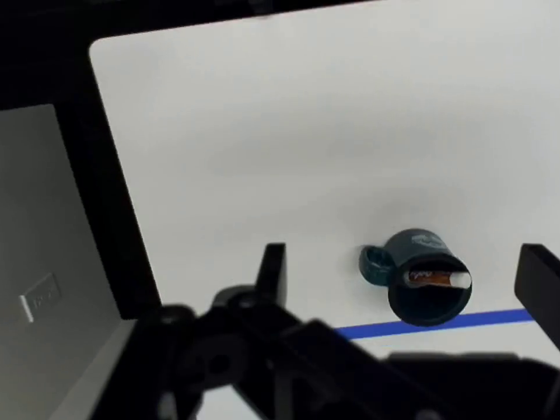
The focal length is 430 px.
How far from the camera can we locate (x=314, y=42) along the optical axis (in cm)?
51.2

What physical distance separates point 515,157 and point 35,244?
42.80 inches

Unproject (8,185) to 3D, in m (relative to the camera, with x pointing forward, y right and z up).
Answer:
(1.071, -0.634, 0.058)

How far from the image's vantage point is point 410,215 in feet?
1.888

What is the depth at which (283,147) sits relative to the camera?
55.9 cm

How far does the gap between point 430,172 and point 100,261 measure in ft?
3.777

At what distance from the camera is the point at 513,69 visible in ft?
1.649

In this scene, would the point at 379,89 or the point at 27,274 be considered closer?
the point at 379,89

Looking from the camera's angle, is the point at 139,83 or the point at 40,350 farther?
the point at 40,350

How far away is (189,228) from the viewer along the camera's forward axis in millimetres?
609

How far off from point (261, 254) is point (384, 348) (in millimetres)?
246

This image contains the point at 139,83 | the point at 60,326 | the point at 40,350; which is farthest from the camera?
the point at 60,326

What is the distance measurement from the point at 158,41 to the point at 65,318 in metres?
0.896

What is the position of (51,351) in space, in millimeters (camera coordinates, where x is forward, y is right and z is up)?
(1084, -547, -341)

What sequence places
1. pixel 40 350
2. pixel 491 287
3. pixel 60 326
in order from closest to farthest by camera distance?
pixel 491 287 < pixel 40 350 < pixel 60 326

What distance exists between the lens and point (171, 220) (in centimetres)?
60.7

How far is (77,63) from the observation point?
1317 mm

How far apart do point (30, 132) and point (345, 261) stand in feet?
3.261

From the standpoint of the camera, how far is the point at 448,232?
0.580 metres

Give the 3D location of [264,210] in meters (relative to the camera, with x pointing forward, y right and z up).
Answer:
(0.590, -0.020, -0.001)

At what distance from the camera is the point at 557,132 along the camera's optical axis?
0.523 metres

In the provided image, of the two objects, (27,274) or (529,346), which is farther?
(27,274)

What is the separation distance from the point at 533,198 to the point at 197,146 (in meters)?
0.456
